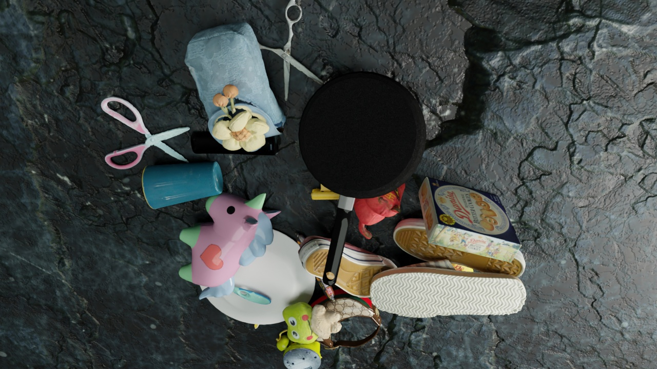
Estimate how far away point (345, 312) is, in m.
0.944
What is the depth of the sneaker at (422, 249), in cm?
86.7
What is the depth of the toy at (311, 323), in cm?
92.4
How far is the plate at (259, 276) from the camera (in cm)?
95.1
